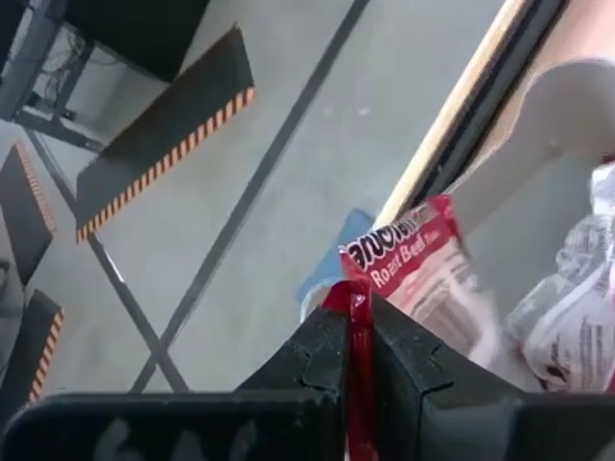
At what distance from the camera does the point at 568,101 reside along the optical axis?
191 millimetres

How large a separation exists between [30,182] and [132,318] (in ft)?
5.872

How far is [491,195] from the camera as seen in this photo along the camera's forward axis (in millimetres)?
236

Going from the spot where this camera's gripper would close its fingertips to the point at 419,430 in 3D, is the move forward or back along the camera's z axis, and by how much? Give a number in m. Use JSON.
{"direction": "back", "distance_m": 0.050}

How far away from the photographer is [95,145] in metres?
2.533

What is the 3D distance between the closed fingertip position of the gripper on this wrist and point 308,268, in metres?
1.286

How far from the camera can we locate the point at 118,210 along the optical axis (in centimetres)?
218.9

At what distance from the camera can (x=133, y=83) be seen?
7.912 ft

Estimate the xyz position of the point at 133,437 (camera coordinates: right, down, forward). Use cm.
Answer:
(-1.5, 1.8, 3.6)

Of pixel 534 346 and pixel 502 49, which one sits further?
pixel 502 49

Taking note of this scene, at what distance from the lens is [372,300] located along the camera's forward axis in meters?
0.096

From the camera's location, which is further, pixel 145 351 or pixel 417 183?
pixel 145 351

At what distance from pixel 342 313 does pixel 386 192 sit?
4.018 feet

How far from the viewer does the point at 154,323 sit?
1801 mm

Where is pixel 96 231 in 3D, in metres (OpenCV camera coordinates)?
(-1.149, 0.003, 2.276)

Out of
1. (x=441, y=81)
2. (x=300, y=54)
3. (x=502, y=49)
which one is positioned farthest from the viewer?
(x=300, y=54)

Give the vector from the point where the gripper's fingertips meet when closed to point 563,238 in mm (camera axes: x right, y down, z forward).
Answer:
(131, -15, 119)

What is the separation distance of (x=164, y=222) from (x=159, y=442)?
6.571 feet

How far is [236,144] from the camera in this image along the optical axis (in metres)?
1.757

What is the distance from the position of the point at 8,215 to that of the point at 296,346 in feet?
12.192

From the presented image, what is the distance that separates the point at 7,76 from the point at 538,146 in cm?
261.4

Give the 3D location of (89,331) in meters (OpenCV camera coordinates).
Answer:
(-1.078, 0.497, 2.051)

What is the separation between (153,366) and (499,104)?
5.805 ft

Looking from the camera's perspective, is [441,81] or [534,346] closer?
[534,346]

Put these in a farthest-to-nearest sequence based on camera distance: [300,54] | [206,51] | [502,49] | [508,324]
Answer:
[206,51]
[300,54]
[502,49]
[508,324]

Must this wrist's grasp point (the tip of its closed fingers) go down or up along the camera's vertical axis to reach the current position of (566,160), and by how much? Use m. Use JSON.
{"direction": "up", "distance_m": 0.060}

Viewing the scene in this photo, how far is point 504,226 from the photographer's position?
0.818 ft
